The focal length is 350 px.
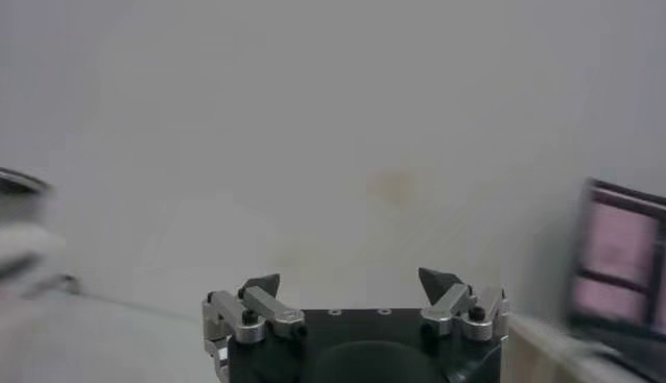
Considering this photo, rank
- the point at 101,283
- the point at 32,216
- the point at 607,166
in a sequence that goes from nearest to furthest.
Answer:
the point at 32,216 → the point at 101,283 → the point at 607,166

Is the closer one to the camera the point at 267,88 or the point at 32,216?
the point at 32,216

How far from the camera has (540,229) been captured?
0.655 m

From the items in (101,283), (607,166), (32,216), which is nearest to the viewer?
(32,216)

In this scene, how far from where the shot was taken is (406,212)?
634mm

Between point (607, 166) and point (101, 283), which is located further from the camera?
point (607, 166)

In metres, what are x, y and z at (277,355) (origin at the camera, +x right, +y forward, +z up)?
(-0.022, 0.135, -0.065)

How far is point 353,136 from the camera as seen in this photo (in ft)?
2.051

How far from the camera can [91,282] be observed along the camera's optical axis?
23.52 inches

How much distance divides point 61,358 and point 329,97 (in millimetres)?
543

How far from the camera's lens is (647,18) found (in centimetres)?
65.8

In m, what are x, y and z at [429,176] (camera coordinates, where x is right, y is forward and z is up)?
(0.179, 0.636, 0.027)

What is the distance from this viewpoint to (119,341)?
49.1 cm

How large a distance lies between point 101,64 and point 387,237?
0.593 m

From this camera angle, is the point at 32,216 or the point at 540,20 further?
the point at 540,20

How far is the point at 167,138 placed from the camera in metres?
0.606

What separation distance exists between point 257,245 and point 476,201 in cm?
41.4

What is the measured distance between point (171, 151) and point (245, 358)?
21.72 inches

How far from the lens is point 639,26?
2.157ft

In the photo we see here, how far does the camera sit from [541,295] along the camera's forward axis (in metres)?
0.658

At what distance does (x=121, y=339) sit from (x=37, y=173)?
337 mm

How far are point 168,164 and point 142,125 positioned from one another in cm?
8.1

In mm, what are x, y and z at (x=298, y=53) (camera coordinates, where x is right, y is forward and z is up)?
(-62, 619, 246)
